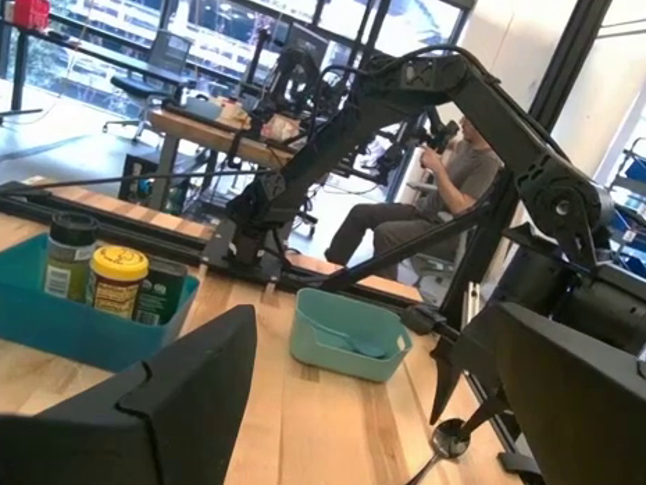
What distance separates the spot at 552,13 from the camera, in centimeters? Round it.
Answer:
About 350 cm
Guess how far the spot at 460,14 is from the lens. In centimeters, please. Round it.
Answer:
About 380 cm
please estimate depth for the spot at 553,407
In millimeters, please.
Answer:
About 81 mm
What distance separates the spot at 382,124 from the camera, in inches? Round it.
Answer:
About 22 in
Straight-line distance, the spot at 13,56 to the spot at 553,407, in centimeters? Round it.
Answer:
About 500 cm
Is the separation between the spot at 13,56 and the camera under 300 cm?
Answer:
No
